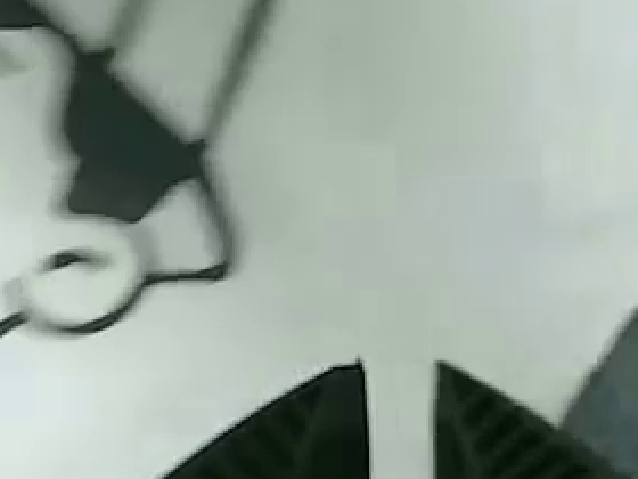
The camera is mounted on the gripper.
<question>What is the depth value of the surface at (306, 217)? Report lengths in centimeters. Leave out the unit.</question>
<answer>19.0</answer>
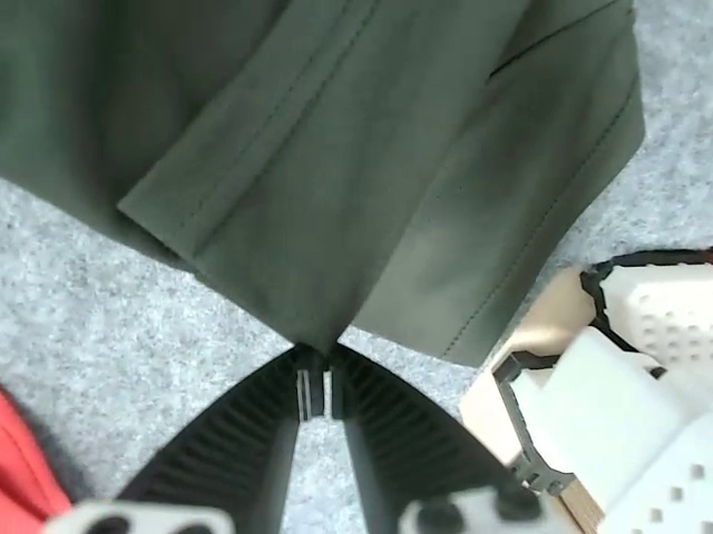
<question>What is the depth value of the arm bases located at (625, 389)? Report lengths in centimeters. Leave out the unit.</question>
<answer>19.2</answer>
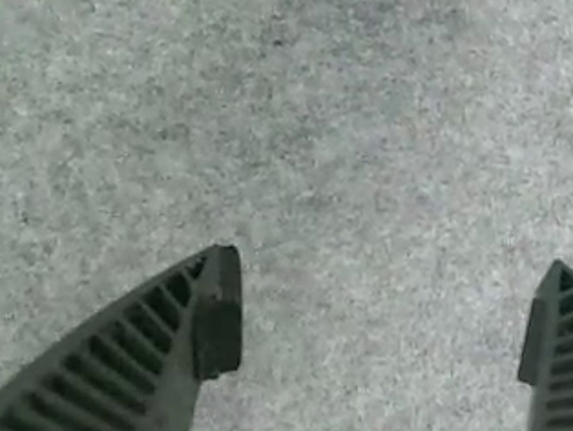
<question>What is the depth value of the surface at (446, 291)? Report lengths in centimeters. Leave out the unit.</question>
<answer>32.6</answer>
